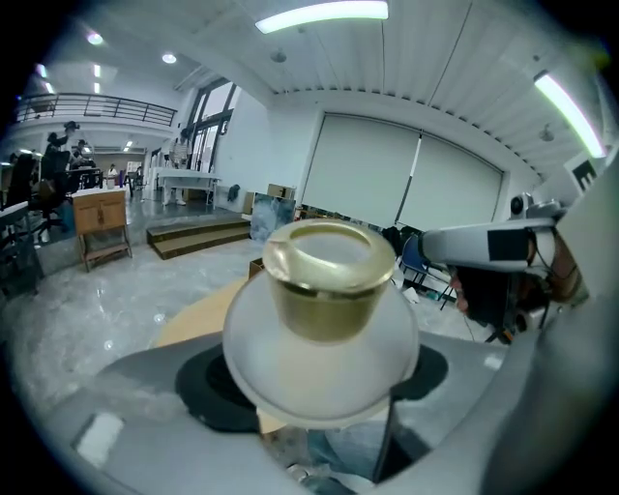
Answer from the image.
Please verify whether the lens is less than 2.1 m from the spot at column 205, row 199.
No.
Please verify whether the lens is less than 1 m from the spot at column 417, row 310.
No.
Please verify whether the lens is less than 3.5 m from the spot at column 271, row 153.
Yes.
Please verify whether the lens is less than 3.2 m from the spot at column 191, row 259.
Yes.
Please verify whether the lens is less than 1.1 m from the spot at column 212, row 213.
No.
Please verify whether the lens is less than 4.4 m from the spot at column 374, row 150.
Yes.
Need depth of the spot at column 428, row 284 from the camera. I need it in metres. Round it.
2.0 m.
